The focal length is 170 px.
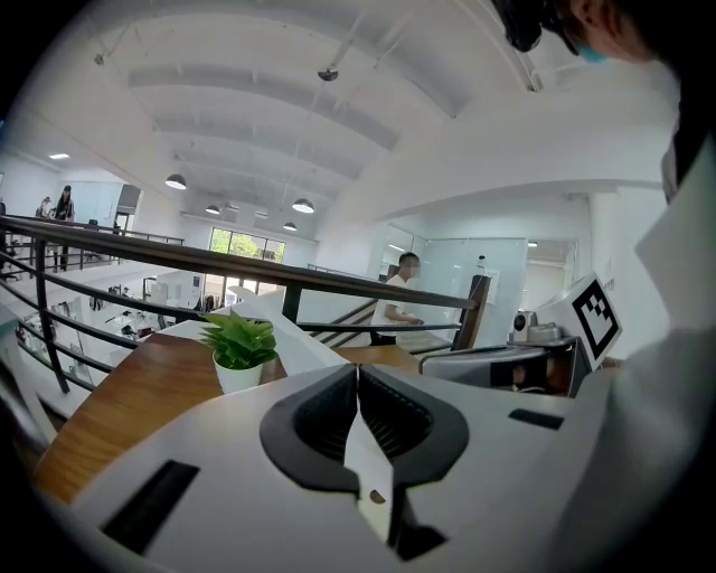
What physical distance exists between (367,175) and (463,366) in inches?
170.96

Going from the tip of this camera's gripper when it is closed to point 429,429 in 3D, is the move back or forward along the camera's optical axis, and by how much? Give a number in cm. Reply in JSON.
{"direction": "back", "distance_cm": 6.5}

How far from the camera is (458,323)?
1243mm

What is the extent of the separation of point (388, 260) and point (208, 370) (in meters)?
3.984

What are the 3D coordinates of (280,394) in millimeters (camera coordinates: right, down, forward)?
(-32, 47, 61)

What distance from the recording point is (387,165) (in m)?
2.968

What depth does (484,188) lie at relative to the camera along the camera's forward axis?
1352 mm

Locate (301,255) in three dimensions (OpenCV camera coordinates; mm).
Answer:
(-1786, -906, 5401)

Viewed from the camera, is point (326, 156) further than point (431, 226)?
No

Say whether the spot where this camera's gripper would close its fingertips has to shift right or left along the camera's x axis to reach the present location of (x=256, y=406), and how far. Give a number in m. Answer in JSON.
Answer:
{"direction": "left", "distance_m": 0.045}

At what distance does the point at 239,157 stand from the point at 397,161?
145.50 inches

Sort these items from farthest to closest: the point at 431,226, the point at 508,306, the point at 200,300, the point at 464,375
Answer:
the point at 200,300, the point at 431,226, the point at 508,306, the point at 464,375

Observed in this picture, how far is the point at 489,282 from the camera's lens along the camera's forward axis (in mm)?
1368

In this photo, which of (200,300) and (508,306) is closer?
(508,306)

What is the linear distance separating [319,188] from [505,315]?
5.377m

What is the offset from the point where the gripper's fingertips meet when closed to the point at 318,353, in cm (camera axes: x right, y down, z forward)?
(-3.9, 0.4, 2.1)

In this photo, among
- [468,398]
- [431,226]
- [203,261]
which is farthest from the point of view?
[431,226]

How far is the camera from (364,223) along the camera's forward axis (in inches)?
145.83

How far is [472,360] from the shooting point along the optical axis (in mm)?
108

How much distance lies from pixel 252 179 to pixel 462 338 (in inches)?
226.23

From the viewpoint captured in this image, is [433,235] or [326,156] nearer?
[326,156]

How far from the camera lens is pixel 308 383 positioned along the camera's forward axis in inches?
2.85

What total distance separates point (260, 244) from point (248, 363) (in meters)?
5.896

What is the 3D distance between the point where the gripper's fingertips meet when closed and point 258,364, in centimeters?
28.4

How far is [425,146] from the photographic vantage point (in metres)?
2.122

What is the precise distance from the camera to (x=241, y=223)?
4.856m

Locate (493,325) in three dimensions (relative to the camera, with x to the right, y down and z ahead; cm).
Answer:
(258.5, 78.8, 260.0)
